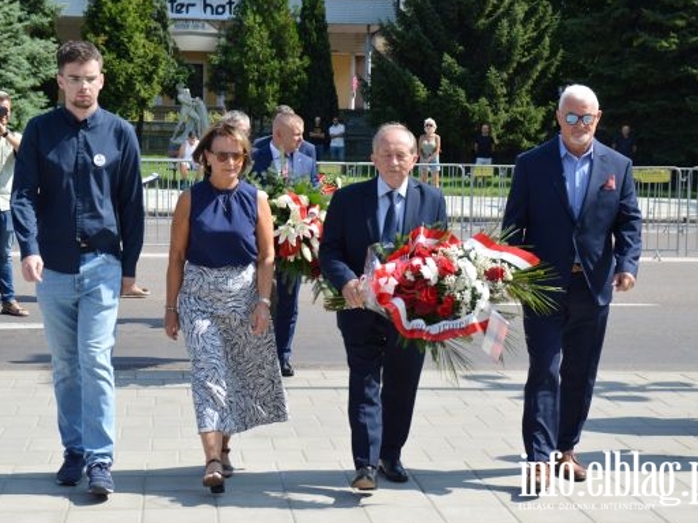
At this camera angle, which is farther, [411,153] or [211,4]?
[211,4]

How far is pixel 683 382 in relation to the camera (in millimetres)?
10140

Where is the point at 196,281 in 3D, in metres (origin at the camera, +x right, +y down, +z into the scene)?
(-0.76, 0.10, 6.80)

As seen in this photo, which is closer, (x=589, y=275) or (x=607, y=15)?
(x=589, y=275)

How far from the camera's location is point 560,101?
6955 millimetres

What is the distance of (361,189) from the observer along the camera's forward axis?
6.84 metres

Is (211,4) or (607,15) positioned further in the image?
(211,4)

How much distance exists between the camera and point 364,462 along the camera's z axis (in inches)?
263

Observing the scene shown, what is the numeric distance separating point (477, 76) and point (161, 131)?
14828mm

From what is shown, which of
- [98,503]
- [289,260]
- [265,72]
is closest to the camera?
[98,503]

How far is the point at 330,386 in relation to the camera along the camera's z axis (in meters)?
9.72

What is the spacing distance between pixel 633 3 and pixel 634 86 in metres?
2.41

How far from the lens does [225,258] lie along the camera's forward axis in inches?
267

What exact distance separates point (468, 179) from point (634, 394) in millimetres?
12267

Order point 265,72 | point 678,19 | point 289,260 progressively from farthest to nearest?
point 265,72, point 678,19, point 289,260

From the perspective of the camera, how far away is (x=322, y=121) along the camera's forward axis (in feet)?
163

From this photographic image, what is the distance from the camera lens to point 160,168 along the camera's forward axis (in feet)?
68.1

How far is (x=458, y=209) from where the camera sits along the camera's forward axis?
67.4 feet

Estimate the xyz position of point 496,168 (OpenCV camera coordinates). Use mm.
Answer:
(2377, -1501, 21790)

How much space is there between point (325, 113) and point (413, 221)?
44027 millimetres

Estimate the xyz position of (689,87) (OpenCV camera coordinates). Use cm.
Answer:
(964, -493, 3850)

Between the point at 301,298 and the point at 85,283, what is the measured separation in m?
8.36

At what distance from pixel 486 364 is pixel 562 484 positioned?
390cm
